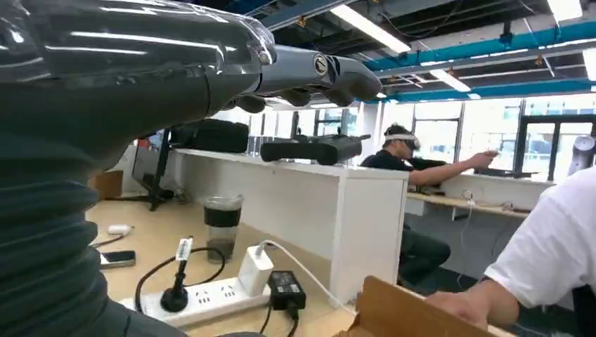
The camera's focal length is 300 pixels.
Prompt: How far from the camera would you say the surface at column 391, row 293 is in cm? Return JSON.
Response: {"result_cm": 30.0}

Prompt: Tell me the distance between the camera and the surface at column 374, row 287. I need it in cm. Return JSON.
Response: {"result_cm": 31.3}

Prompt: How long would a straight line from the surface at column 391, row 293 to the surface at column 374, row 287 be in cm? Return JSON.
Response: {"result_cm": 1.9}

